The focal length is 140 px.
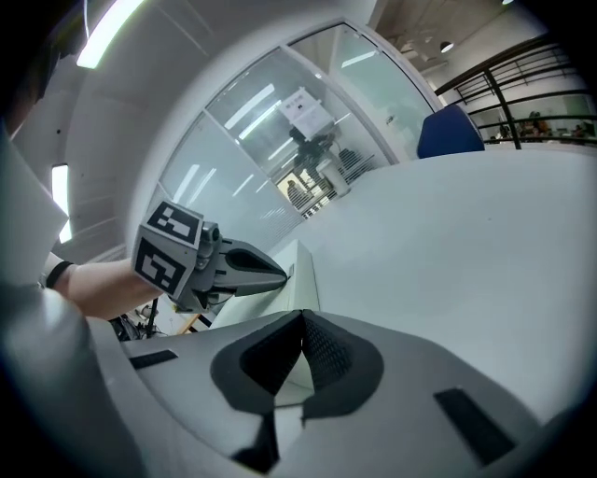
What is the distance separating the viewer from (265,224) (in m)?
1.416

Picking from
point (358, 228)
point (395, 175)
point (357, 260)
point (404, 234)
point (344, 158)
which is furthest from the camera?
point (344, 158)

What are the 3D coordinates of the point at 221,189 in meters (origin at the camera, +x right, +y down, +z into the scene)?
(-0.837, -0.523, 1.302)

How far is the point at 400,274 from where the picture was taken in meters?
0.137

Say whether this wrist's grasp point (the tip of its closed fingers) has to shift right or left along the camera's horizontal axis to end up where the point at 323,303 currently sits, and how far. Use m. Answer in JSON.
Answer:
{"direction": "right", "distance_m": 0.037}

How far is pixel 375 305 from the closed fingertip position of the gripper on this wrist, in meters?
0.089

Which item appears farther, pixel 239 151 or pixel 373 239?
pixel 239 151

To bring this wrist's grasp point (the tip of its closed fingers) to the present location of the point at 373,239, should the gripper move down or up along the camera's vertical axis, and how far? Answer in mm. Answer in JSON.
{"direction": "up", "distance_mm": 55}

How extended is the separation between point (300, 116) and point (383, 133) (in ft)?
2.640

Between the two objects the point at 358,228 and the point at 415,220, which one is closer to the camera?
the point at 415,220

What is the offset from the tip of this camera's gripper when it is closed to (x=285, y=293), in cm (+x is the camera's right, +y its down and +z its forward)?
(-1.4, 1.4, 6.4)

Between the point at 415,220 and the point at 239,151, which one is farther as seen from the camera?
the point at 239,151

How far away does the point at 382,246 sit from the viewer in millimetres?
195

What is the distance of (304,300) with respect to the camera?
166mm

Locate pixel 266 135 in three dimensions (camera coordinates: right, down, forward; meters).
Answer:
(-0.334, -0.968, 1.113)

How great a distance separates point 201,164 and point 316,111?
127.4 cm

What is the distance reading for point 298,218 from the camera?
4.538 ft

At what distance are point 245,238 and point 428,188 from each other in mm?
1539

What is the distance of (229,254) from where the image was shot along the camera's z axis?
0.606 ft

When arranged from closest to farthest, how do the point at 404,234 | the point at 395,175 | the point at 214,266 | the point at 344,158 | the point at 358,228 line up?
the point at 214,266
the point at 404,234
the point at 358,228
the point at 395,175
the point at 344,158

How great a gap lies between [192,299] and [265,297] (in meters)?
0.101

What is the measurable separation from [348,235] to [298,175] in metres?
1.110

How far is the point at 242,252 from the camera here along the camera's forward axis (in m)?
0.199

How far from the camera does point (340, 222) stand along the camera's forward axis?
0.411 m

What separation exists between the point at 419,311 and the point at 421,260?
0.201ft

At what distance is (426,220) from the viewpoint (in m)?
0.160

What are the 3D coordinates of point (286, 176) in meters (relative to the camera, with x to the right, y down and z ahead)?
(-0.145, -0.592, 1.246)
